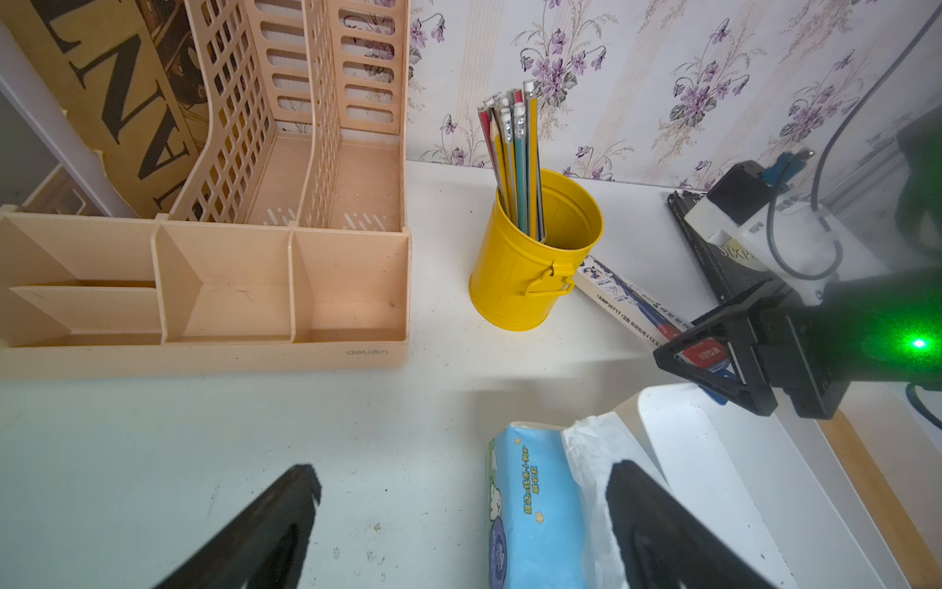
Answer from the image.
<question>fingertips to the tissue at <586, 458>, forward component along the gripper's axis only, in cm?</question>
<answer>That'd be 7.0 centimeters.</answer>
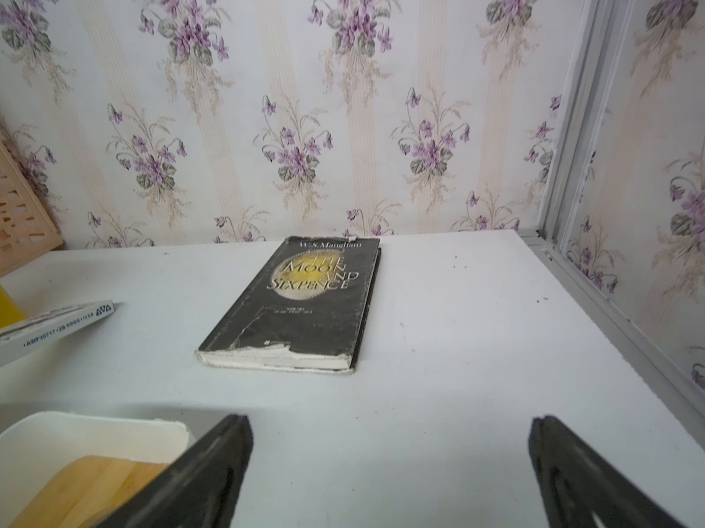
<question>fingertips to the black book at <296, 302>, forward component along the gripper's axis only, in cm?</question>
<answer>That'd be 21.6 centimeters.</answer>
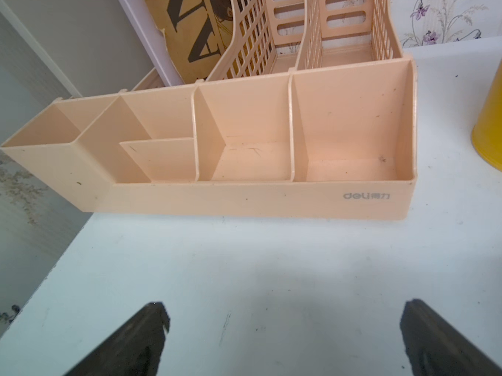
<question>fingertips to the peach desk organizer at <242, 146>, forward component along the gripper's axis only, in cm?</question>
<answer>That'd be 16.2 centimeters.</answer>
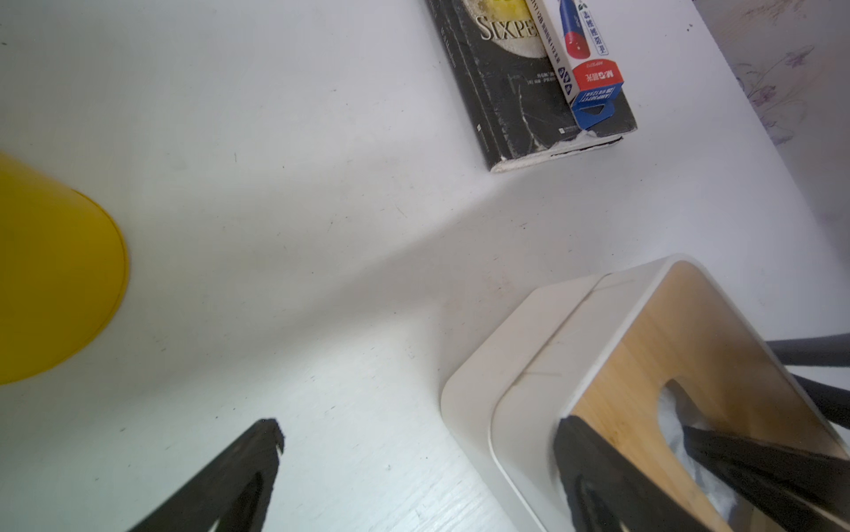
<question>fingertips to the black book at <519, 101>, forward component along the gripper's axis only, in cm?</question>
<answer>That'd be 19.7 centimeters.</answer>
